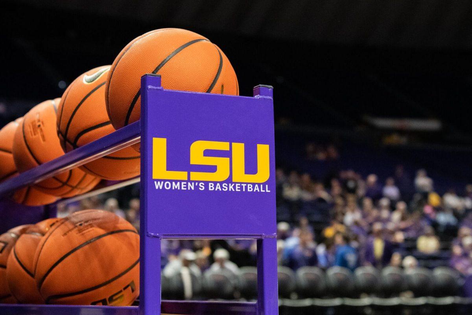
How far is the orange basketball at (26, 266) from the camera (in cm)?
284.8
